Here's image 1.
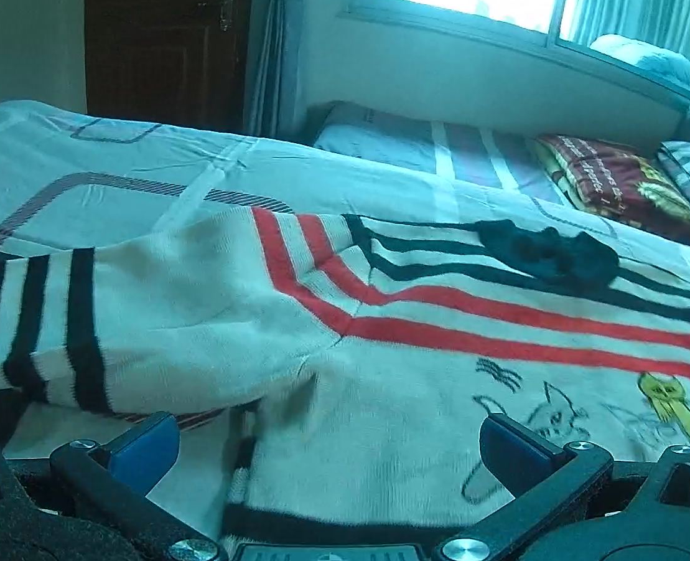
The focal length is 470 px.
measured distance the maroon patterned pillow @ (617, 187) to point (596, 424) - 122.5 centimeters
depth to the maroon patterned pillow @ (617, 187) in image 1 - 119.6 centimeters
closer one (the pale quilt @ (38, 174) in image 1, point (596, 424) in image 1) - point (596, 424) in image 1
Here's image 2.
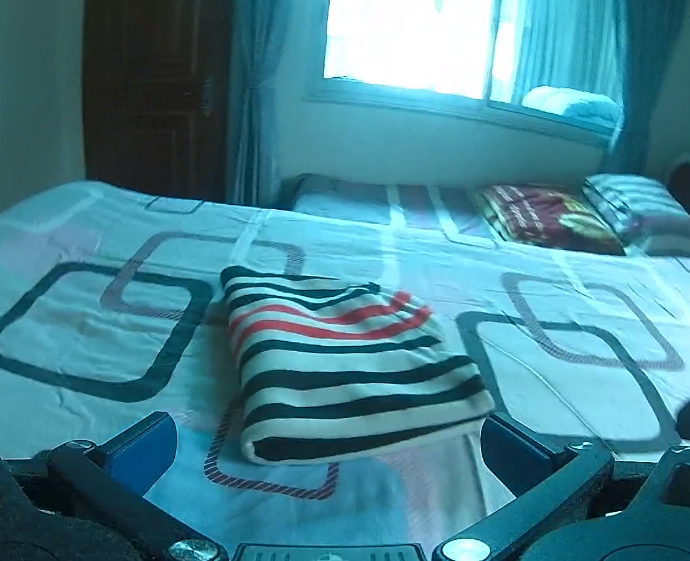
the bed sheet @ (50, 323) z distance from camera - 46.8 centimeters
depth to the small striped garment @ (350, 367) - 41.3 centimeters
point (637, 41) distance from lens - 174.4 centimeters
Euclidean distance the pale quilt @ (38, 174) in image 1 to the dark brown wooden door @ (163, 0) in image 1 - 170.7 centimeters
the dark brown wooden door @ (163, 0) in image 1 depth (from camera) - 161.8 centimeters
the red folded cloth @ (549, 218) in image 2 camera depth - 164.6 centimeters
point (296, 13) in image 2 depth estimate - 190.6 centimeters
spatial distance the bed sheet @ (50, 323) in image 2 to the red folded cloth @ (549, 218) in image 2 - 165.3 centimeters
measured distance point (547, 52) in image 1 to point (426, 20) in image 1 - 51.2 centimeters
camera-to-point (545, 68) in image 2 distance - 221.3 centimeters
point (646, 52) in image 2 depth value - 176.6 centimeters
